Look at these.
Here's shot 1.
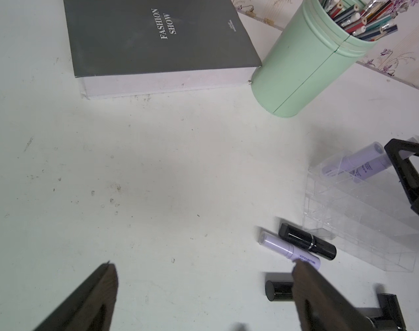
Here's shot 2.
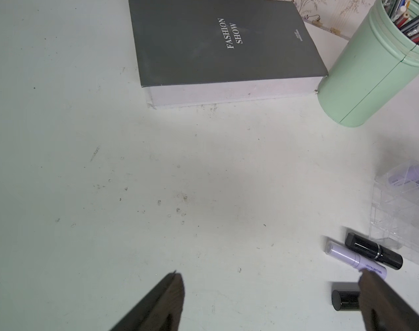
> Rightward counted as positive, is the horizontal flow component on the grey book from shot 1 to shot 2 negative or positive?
Positive.
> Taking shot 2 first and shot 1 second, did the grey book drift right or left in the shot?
Left.
